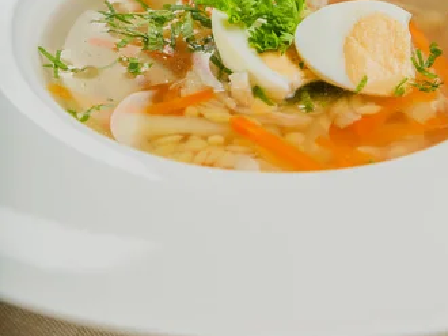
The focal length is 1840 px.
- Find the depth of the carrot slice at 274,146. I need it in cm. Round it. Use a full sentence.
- The carrot slice at 274,146 appears at a camera distance of 57 centimeters.
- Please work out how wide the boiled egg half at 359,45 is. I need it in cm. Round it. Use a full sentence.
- The boiled egg half at 359,45 is approximately 4 centimeters in width.
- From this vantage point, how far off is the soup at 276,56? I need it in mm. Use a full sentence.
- Measured from the camera, the soup at 276,56 is 609 millimeters away.
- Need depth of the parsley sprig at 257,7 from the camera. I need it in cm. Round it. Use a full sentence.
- The camera sees the parsley sprig at 257,7 at a depth of 62 centimeters.
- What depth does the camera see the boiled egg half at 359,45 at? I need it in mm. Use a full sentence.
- From where the picture was taken, the boiled egg half at 359,45 is about 609 millimeters away.
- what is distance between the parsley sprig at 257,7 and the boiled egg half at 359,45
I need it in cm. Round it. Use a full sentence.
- The vector from the parsley sprig at 257,7 to the boiled egg half at 359,45 has a length of 4 centimeters.
